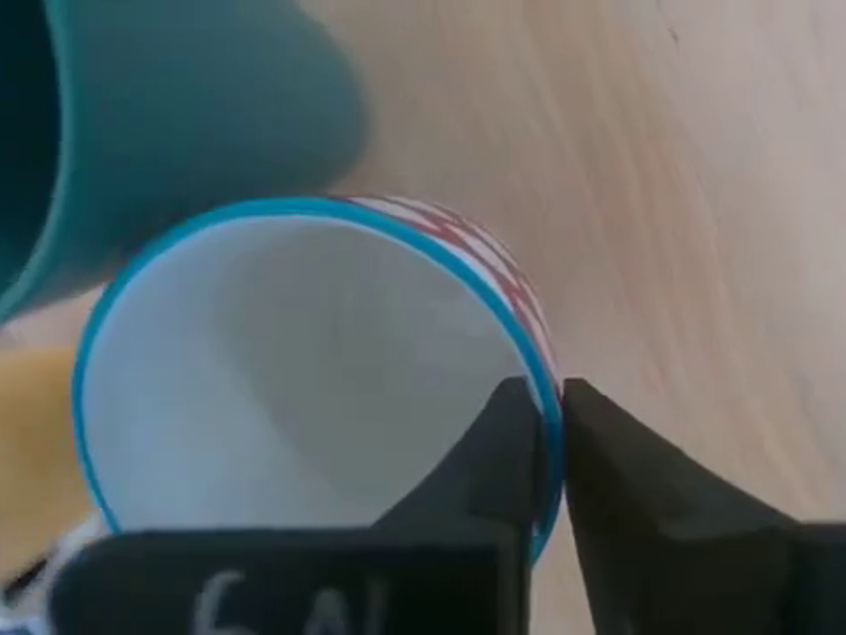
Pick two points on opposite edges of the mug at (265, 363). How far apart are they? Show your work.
True size ≈ 8.5 cm
Endpoints: (79, 353), (556, 381)
Size in pixels = √((556 - 79)² + (381 - 353)²) = 478 px
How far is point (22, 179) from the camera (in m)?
0.129
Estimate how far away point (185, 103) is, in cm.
9.6
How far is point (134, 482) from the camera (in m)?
0.113
